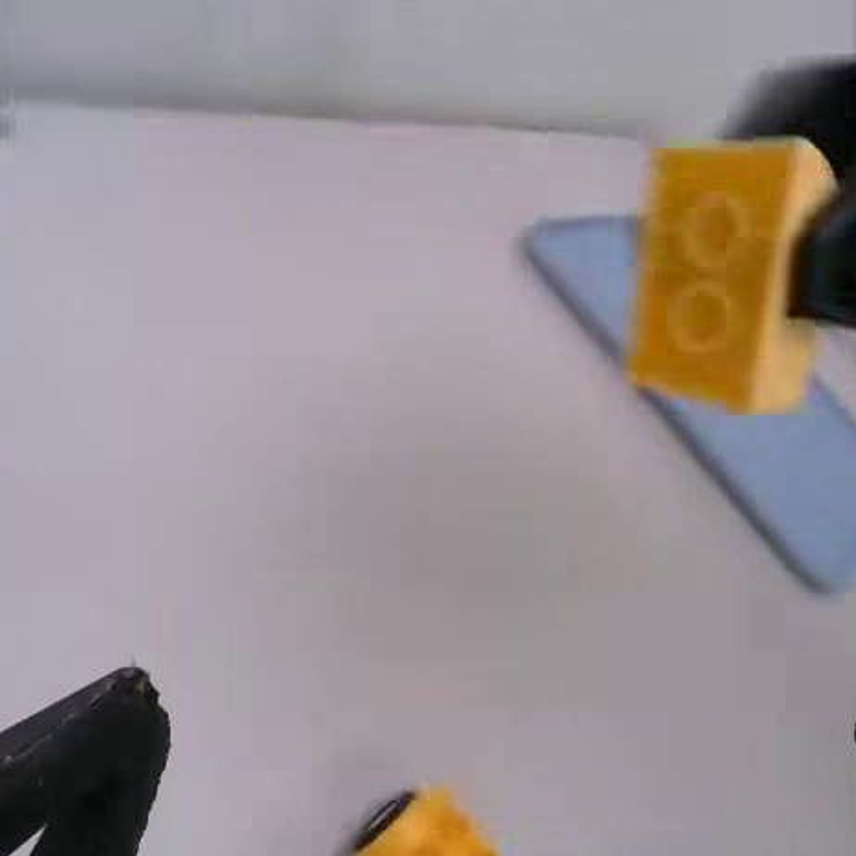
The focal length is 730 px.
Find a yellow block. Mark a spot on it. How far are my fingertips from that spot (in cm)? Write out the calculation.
Where the fingertips would meet: pixel (508, 714), depth ≈ 9.5 cm
Yellow block: pixel (730, 212), depth ≈ 12.8 cm
Ahead = object depth - fingertip depth = 12.8 - 9.5 = 3.3 cm
Right of the fingertips ≈ 3.9 cm
Down from the fingertips ≈ -7.7 cm
Distance = √(ahead² + right² + down²) = √(3.3² + 3.9² + (-7.7)²) = 9.2 cm
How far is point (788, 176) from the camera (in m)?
0.12
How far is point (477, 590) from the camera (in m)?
0.36
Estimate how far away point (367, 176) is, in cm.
53.5
